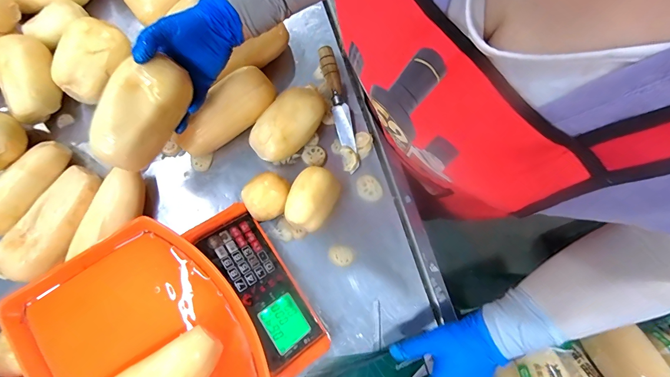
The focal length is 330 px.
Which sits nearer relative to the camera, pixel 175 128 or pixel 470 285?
pixel 175 128

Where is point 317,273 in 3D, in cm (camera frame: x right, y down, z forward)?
(-2.7, 12.6, 49.2)

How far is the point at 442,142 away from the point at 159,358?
0.33m

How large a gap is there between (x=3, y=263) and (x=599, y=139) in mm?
653

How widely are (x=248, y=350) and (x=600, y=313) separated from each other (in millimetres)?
371

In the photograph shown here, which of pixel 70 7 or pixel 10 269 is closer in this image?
pixel 10 269

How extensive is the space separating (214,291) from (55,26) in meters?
0.48

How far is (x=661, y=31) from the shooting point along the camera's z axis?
0.15 meters

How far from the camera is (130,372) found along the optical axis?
31.7cm

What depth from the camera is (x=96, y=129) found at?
0.36m

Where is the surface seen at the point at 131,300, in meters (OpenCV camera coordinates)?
(-0.234, 0.128, 0.369)

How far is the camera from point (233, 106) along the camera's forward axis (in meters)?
0.46

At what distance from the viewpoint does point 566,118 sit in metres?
0.18

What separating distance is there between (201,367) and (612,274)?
416mm

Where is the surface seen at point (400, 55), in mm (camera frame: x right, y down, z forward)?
(46, -95, 236)

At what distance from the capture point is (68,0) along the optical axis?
0.51 meters

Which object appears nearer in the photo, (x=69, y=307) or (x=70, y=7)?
(x=69, y=307)

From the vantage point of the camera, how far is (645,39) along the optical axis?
0.495 feet

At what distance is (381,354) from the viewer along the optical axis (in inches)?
18.44

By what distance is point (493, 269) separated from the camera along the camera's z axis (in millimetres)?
1383

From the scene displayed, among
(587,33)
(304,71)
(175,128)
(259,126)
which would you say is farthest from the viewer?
(304,71)

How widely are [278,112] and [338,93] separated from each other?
11.2 centimetres

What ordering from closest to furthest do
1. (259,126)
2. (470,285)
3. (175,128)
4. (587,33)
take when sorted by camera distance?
(587,33)
(175,128)
(259,126)
(470,285)
